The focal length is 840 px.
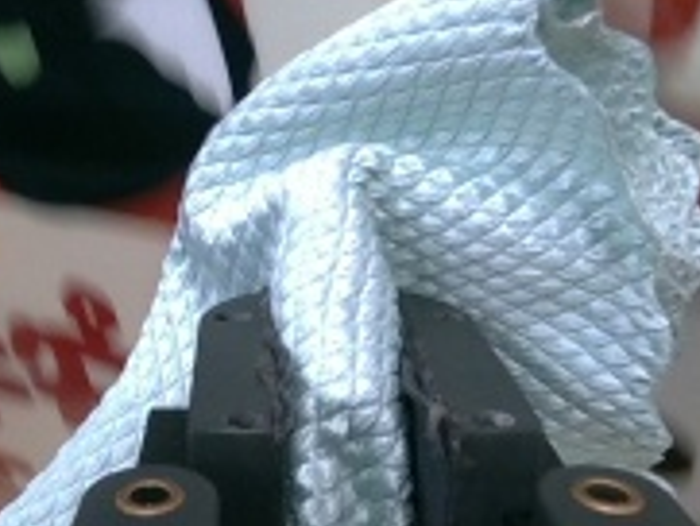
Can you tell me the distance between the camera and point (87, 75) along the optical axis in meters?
0.14

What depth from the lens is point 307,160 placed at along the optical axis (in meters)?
0.09

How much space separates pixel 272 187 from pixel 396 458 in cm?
3.2

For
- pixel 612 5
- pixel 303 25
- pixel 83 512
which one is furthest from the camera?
pixel 303 25

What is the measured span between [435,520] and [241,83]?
0.08 m

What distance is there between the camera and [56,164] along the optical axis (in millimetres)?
155

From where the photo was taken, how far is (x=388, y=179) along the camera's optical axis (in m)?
0.09

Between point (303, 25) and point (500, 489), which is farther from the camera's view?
point (303, 25)

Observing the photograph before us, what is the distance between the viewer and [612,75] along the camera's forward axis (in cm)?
8.7

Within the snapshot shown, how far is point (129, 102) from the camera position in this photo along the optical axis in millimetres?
140

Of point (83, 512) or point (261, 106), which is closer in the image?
point (83, 512)

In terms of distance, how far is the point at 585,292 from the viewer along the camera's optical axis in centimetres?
9.2

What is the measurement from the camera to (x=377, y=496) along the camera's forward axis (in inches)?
3.20

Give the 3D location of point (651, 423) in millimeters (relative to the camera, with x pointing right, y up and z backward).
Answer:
(32, -18, -94)

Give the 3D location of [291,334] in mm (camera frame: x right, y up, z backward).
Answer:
(-6, -7, -87)

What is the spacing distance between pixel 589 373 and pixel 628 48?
0.03 meters

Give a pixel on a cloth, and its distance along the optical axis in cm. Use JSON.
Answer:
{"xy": [450, 222], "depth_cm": 9.2}
